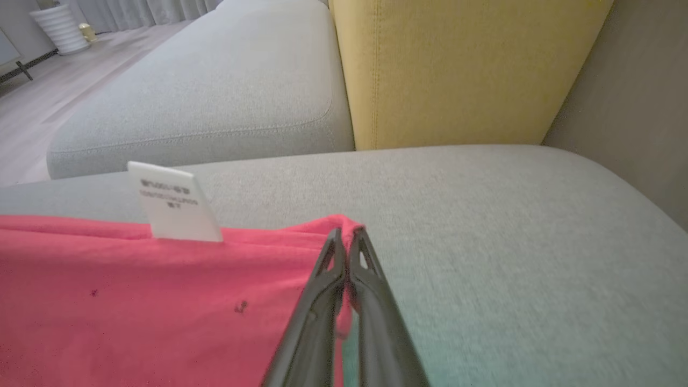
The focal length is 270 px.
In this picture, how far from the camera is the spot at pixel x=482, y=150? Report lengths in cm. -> Depth: 31.3 centimetres.
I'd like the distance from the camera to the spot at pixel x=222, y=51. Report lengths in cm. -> Maybe 60.5 centimetres.
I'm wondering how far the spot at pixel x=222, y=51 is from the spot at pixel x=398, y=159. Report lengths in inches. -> It comes to 22.0 inches.
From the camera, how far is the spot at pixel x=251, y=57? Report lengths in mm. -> Close to 573 millimetres.
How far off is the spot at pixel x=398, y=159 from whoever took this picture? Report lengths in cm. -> I'd estimate 29.8 centimetres.
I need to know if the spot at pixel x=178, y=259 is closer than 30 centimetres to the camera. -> Yes
